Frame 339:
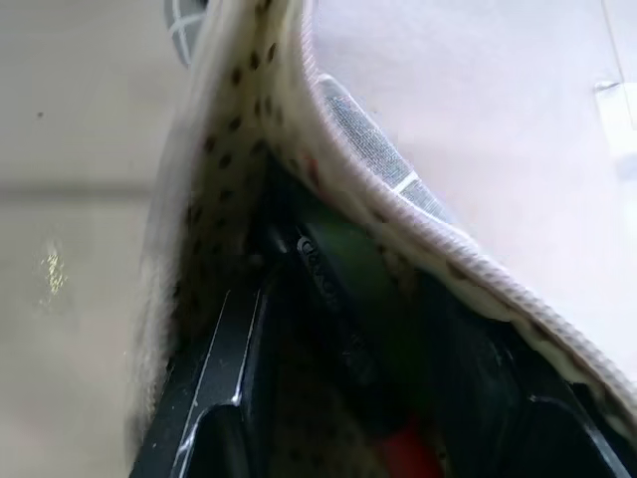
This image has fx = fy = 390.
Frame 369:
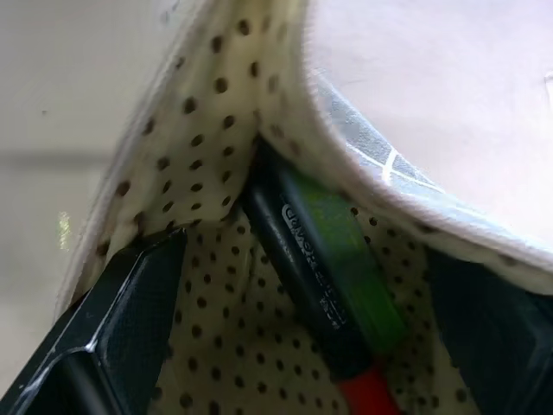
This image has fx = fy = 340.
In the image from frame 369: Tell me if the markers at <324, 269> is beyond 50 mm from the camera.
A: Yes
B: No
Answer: A
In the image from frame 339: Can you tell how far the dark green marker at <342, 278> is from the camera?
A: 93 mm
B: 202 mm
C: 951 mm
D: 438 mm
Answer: A
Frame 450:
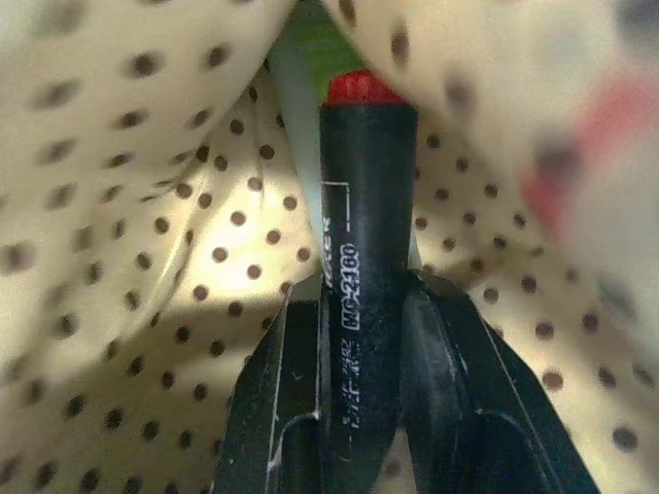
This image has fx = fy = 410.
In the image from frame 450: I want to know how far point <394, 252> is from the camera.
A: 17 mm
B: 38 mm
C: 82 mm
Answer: C
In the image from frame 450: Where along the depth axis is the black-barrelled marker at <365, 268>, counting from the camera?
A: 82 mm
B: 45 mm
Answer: A
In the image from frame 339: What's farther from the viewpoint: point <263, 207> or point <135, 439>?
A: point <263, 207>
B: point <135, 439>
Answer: A
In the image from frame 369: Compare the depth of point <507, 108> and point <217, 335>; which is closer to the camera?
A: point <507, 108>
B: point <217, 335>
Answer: B
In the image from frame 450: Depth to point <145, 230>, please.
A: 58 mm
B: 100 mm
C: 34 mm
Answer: B
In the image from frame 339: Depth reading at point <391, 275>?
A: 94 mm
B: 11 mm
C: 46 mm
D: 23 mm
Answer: A
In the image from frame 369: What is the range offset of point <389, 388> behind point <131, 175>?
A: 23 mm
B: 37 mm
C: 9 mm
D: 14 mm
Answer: B
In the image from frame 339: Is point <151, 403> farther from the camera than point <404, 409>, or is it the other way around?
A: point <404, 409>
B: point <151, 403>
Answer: A
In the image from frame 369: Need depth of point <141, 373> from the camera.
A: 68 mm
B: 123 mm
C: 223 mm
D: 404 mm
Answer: A
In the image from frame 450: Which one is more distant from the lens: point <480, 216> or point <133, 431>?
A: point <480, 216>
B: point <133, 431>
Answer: A
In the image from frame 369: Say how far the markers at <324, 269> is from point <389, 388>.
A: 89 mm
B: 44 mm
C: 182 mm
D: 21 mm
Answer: B
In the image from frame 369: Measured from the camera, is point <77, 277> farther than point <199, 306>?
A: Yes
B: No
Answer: B
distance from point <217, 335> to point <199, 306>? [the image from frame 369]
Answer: 11 mm
